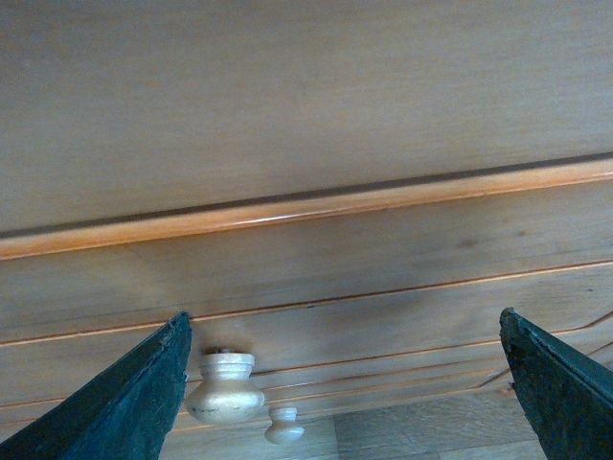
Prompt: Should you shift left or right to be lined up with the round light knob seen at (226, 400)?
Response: left

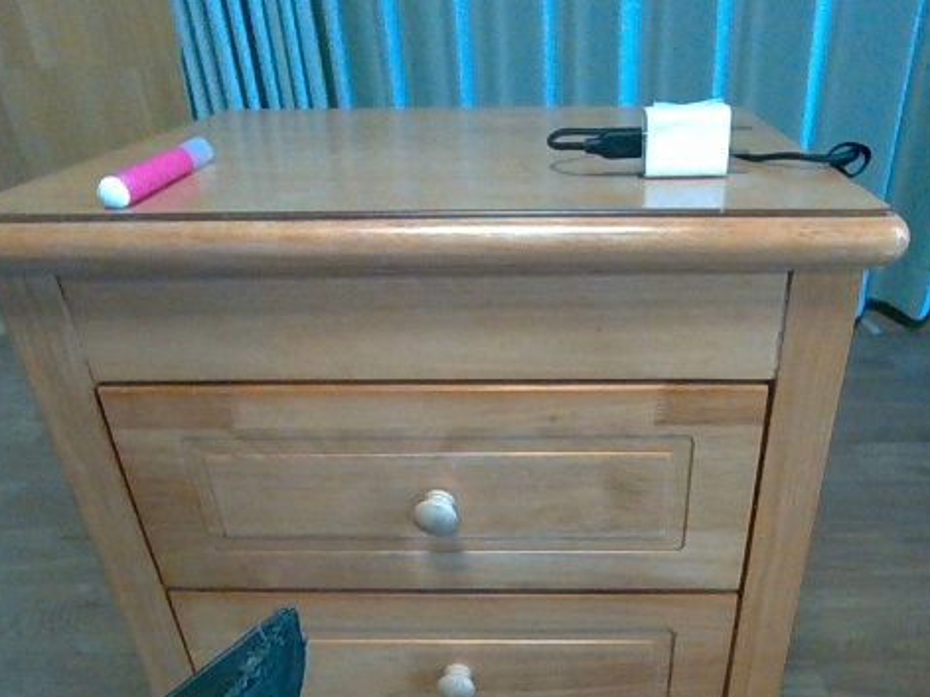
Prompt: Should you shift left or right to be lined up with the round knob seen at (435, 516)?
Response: left

